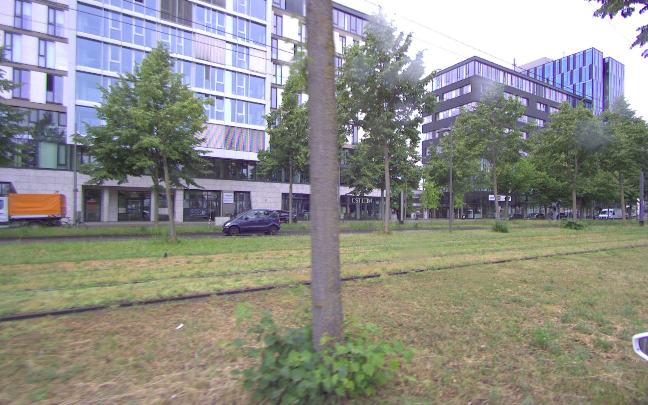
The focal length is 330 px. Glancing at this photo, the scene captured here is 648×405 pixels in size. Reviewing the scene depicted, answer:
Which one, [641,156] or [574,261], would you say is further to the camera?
[641,156]

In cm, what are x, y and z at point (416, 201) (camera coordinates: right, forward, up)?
(1845, 6764, 57)

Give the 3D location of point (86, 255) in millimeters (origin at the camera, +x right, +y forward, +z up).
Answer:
(-6185, 8554, -1249)

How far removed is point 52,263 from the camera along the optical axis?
757 centimetres

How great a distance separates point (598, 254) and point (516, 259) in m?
3.69

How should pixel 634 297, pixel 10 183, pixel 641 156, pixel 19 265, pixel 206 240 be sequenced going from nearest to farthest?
pixel 634 297 → pixel 19 265 → pixel 206 240 → pixel 10 183 → pixel 641 156

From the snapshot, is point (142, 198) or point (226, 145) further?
point (142, 198)

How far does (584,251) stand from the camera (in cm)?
1097

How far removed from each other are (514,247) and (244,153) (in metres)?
30.3

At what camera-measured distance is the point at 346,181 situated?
8.20 feet

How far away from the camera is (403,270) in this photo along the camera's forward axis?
763 centimetres

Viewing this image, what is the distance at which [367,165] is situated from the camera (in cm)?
3162

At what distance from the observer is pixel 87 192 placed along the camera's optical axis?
119 feet

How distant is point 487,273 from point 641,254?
288 inches

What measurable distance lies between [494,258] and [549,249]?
3335 mm

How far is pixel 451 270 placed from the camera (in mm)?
7219

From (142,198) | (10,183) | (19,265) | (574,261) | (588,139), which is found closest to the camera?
(19,265)

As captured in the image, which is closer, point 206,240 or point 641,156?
point 206,240

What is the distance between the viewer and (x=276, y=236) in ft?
47.3

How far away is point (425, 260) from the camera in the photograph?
8.56m

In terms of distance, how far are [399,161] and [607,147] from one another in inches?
767

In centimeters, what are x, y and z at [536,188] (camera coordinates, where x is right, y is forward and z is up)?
(2807, 4441, 207)

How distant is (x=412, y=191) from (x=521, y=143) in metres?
36.3
